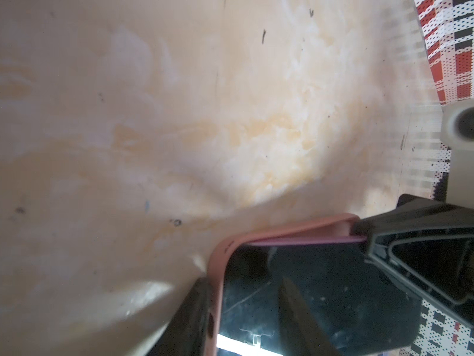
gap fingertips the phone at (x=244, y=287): 5 millimetres
